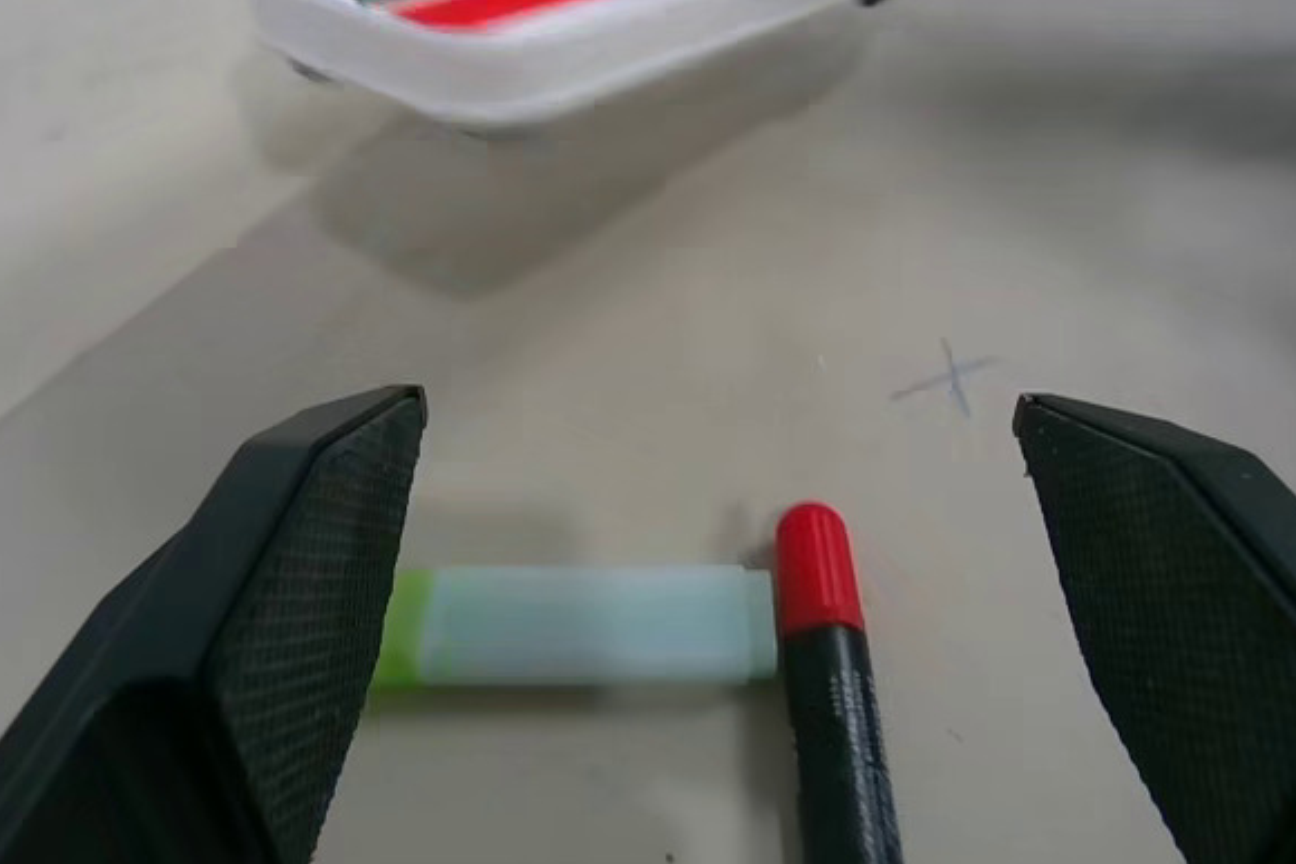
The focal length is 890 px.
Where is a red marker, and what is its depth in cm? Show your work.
Pixel: (847, 795)
Edge pixels: (788, 704), (875, 694)
Span in the image = sqrt((875 - 788)**2 + (704 - 694)**2) = 88 px
Actual span ~ 1.6 cm
Depth = focal length * actual span / span in the image = 890 * 1.6 / 88 = 16.2 cm
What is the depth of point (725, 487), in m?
0.21
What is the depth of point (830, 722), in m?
0.16
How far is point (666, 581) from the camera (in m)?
0.18
